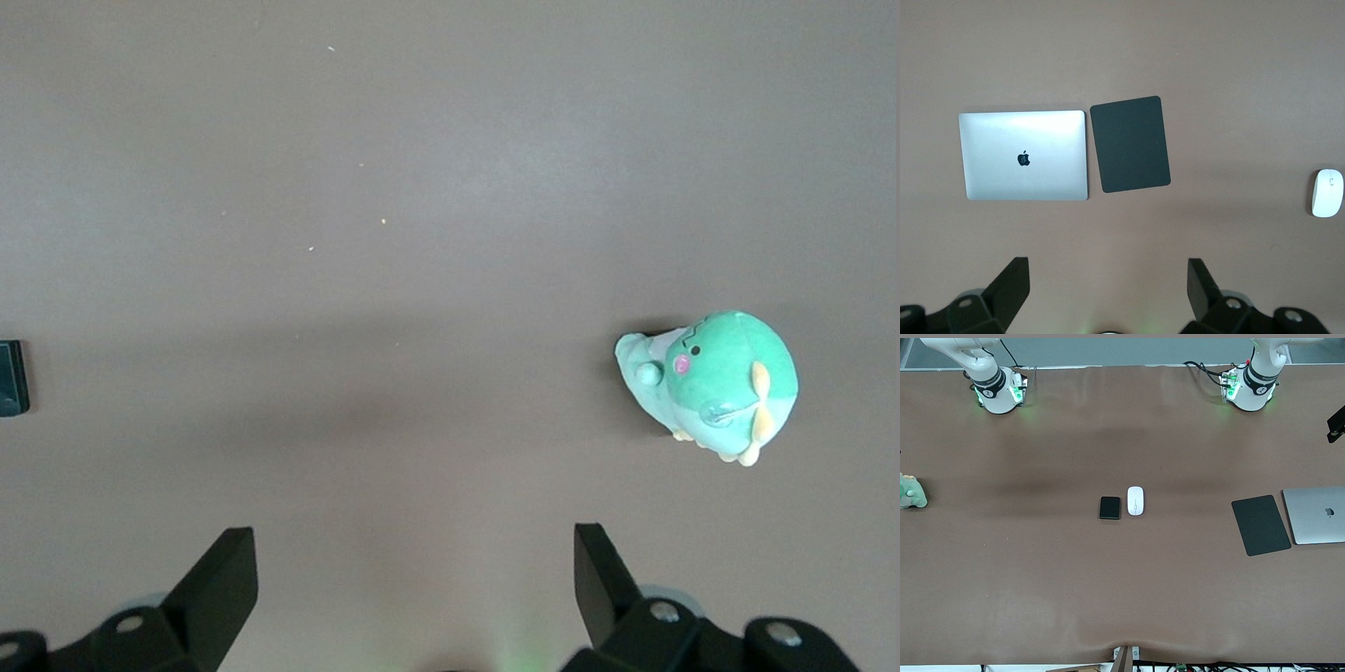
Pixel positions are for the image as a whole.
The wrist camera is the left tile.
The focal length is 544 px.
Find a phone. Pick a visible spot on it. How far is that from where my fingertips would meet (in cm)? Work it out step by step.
Where the fingertips would meet: at (415, 535), depth ≈ 16.4 cm
Phone: at (11, 379), depth ≈ 58.3 cm
Ahead = object depth − fingertip depth = 58.3 − 16.4 = 41.9 cm
Right of the fingertips ≈ -46.7 cm
Down from the fingertips ≈ -1.6 cm
Total distance = √(ahead² + right² + down²) = √(41.9² + (-46.7)² + (-1.6)²) = 62.8 cm
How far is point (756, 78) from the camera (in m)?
0.560
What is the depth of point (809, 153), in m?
0.575
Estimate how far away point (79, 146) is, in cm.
55.9
